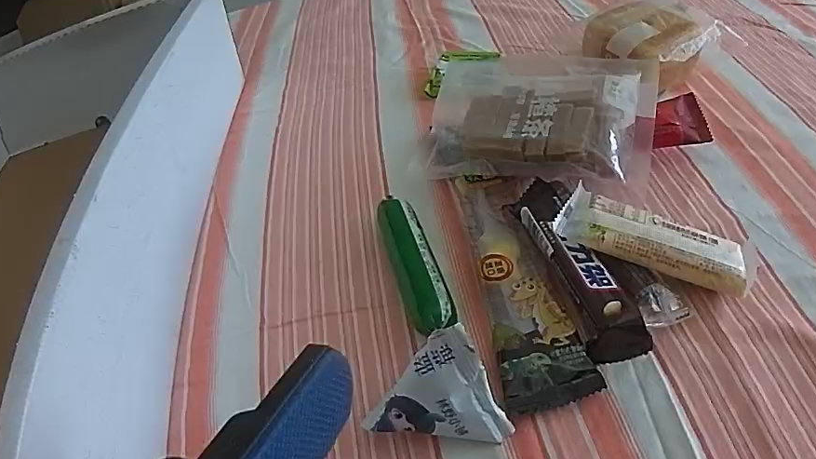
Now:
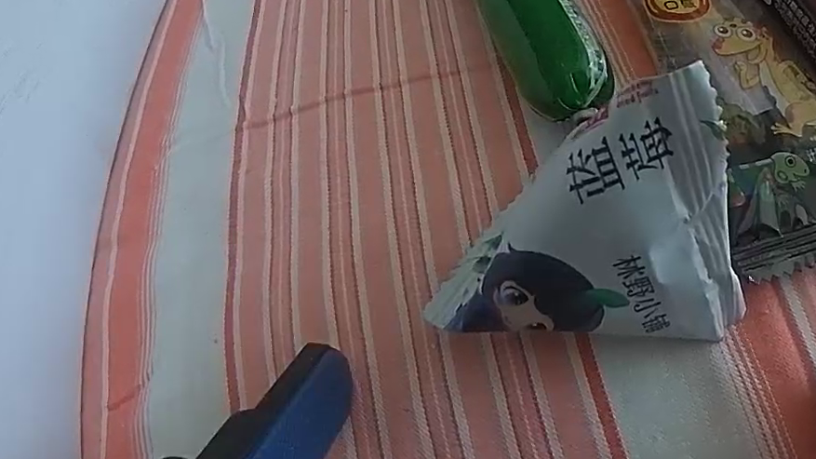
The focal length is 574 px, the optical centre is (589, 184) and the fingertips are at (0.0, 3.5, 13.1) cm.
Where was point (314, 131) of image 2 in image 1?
[305, 334]
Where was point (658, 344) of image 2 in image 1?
[469, 442]
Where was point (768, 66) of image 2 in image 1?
[538, 305]
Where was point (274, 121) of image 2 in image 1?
[282, 326]
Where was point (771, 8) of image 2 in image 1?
[551, 267]
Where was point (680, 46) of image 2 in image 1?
[494, 296]
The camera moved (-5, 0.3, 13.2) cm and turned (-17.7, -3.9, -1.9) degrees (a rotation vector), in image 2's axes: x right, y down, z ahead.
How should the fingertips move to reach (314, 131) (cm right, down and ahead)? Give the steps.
Same point in image 1: (305, 334)
Lens distortion: too large to triangulate
Depth by eye ≈ 14.4 cm
Right of the camera ≈ -7.5 cm
Down from the camera ≈ -1.4 cm
From the fingertips = (right, down, depth) − fingertips = (-7.5, -1.4, 14.4) − (0.0, 3.5, 13.1) = (-7.5, -4.9, 1.3) cm
Between the fingers? no
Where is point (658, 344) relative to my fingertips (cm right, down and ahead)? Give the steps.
Same point in image 1: (469, 442)
Lens distortion: too large to triangulate
Depth by eye ≈ 11.3 cm
Right of the camera ≈ 1.4 cm
Down from the camera ≈ 3.3 cm
From the fingertips = (right, down, depth) − fingertips = (1.4, 3.3, 11.3) − (0.0, 3.5, 13.1) = (1.4, -0.2, -1.8) cm
Between the fingers? yes
